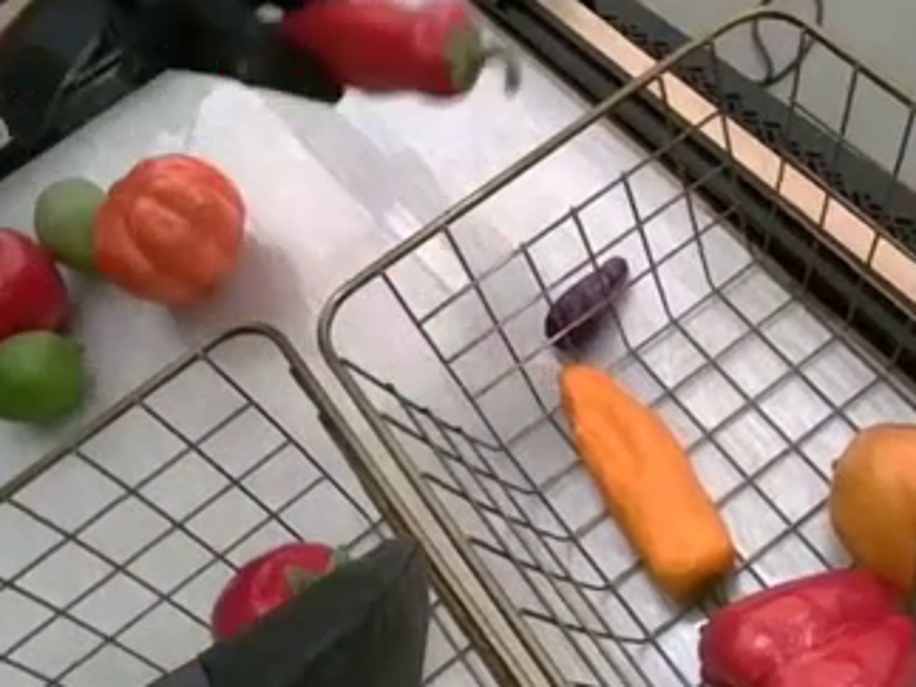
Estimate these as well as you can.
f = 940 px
If the lumpy red pepper near x=809, y=677 is the target, which direction of camera turn would correct the aim, right or left?
Answer: right
If the frame were rotated by one half-turn, where would the tapered orange carrot near x=645, y=486 sit relative to the lumpy red pepper near x=809, y=677, right or left?
Answer: right
Suppose the image is rotated 180 degrees. Which of the tapered orange carrot near x=645, y=486 or the lumpy red pepper near x=809, y=677 would end up nearer the top edge?
Answer: the lumpy red pepper
Which half of the frame is the better place to drop a tool that must not touch the tapered orange carrot near x=645, y=486, right or left?
Answer: left
